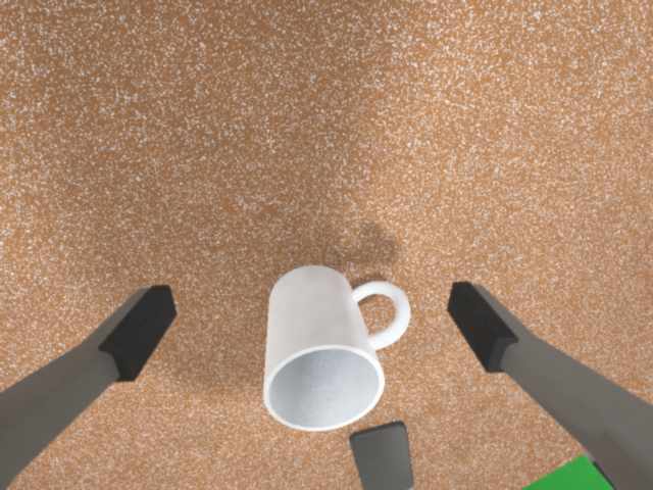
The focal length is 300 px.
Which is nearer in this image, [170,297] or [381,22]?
[170,297]

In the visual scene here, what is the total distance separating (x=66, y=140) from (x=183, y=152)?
7.2cm

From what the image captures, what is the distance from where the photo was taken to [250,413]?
332 millimetres

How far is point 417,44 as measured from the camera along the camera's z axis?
0.659ft

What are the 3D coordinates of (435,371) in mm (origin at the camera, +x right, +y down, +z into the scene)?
(123, 143, 342)

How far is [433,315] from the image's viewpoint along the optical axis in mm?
306

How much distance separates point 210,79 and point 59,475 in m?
0.45

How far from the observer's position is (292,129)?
8.39 inches

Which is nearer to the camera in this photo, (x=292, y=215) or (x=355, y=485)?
(x=292, y=215)

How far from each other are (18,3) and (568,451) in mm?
761

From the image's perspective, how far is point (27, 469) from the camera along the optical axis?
12.70 inches

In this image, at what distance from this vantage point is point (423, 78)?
21.0 cm

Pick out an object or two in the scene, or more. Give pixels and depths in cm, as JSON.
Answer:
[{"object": "phone", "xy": [383, 456], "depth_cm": 38.6}, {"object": "mug", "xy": [319, 323], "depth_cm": 19.4}]

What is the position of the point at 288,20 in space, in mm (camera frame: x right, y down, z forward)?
(-24, -138, 186)

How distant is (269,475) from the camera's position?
0.39 m

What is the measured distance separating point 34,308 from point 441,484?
1.810 ft

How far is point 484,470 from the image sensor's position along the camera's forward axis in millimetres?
450

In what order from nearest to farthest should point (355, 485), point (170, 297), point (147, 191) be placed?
point (170, 297)
point (147, 191)
point (355, 485)
